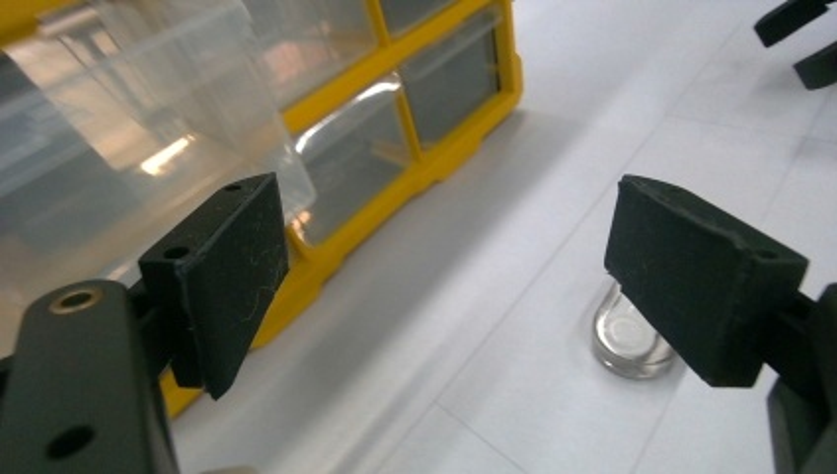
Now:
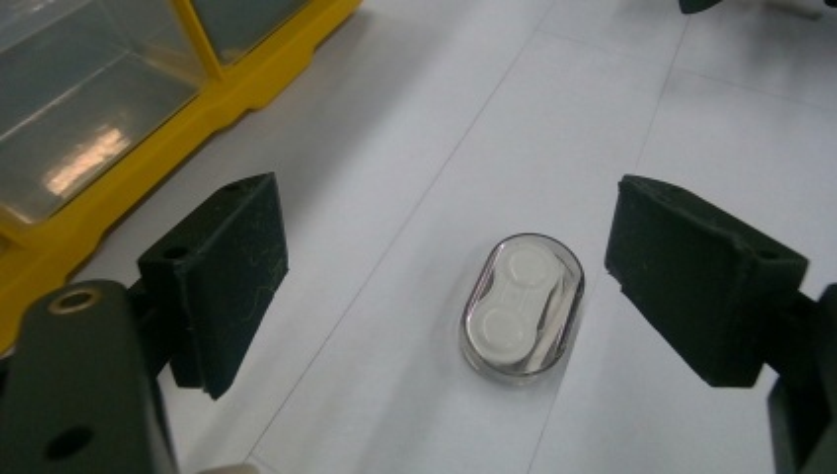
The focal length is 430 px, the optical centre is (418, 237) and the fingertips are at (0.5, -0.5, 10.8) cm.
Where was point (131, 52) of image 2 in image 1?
[363, 146]
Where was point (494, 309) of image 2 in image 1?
[621, 318]
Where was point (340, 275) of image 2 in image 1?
[498, 293]
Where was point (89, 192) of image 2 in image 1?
[340, 231]
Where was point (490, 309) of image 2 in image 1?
[618, 318]
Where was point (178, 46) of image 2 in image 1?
[395, 140]
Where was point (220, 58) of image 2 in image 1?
[421, 146]
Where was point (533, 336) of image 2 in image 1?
[652, 338]
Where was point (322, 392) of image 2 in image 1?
[486, 368]
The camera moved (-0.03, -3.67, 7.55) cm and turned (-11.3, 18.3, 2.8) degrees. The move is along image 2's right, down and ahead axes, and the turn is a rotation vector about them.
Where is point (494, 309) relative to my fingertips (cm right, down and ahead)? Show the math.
Match in image 1: (621, 318)
Lens distortion: small
With the camera's turn undone = (621, 318) rotated by (11.3, -18.3, -2.8) degrees = (470, 223)
Parallax in y = 223 - 309 = -86 px
Pixels from centre = 223 - 237 = -14 px
Depth = (focal length * move down - pixels from centre * move ahead) / parallax = (430 * (-3.67) - (-14) * 7.55) / (-86) = (-1578.1 - (-105.7)) / (-86) = -1472.4 / (-86) = 17.1 cm
Right of the camera = (x - centre x) * depth / focal length = (494 - 418) * 17.1 / 430 = 3.0 cm
Down from the camera = (y - centre y) * depth / focal length = (309 - 237) * 17.1 / 430 = 2.9 cm
Offset = (right, down, depth) - fingertips = (3.0, 2.9, 17.1) - (0.5, -0.5, 10.8) = (2.5, 3.4, 6.3) cm
Would closing now pinch that exact spot? no
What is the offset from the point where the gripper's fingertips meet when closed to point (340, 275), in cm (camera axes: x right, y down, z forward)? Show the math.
Match in image 1: (498, 293)
Lens distortion: small
With the camera's turn undone = (498, 293) rotated by (11.3, -18.3, -2.8) degrees = (359, 206)
Parallax in y = 206 - 275 = -69 px
Pixels from centre = 206 - 237 = -31 px
Depth = (focal length * move down - pixels from centre * move ahead) / parallax = (430 * (-3.67) - (-31) * 7.55) / (-69) = (-1578.1 - (-234.05)) / (-69) = -1344.05 / (-69) = 19.5 cm
Right of the camera = (x - centre x) * depth / focal length = (340 - 418) * 19.5 / 430 = -3.5 cm
Down from the camera = (y - centre y) * depth / focal length = (275 - 237) * 19.5 / 430 = 1.7 cm
Offset = (right, down, depth) - fingertips = (-3.5, 1.7, 19.5) - (0.5, -0.5, 10.8) = (-4.0, 2.2, 8.7) cm
Would closing now pinch that exact spot? no
